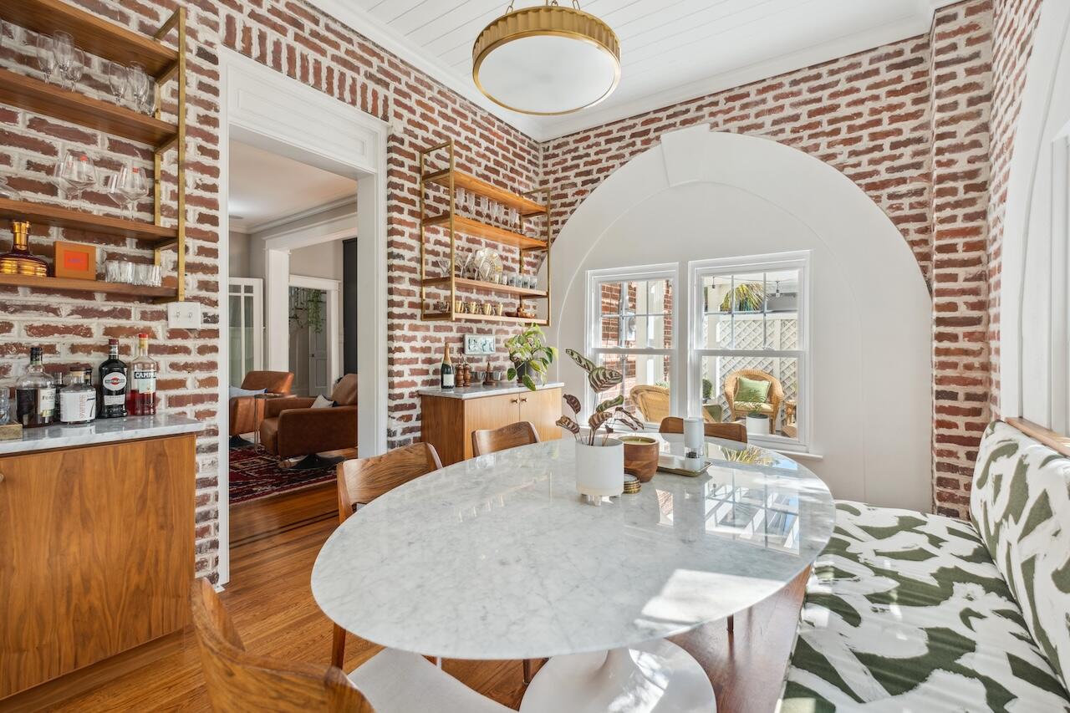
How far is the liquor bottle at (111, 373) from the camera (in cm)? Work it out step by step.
Opposite edges: (113, 338), (113, 418)
Real span ~ 33.2 cm
Span in pixels = 418 - 338 = 80 px
Focal length ~ 450 px
Depth = focal length * real span / span in pixels = 450 * 33.2 / 80 = 186.8 cm
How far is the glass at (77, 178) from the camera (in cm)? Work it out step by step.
Opposite edges: (68, 150), (68, 199)
Real span ~ 18.4 cm
Span in pixels = 199 - 150 = 49 px
Depth = focal length * real span / span in pixels = 450 * 18.4 / 49 = 169.0 cm
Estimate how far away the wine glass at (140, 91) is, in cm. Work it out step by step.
Opposite edges: (137, 64), (141, 112)
Real span ~ 19.3 cm
Span in pixels = sqrt((141 - 137)**2 + (112 - 64)**2) = 48 px
Depth = focal length * real span / span in pixels = 450 * 19.3 / 48 = 180.9 cm
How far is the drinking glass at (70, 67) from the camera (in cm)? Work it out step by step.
Opposite edges: (75, 47), (68, 87)
Real span ~ 14.2 cm
Span in pixels = sqrt((75 - 68)**2 + (87 - 47)**2) = 41 px
Depth = focal length * real span / span in pixels = 450 * 14.2 / 41 = 155.9 cm
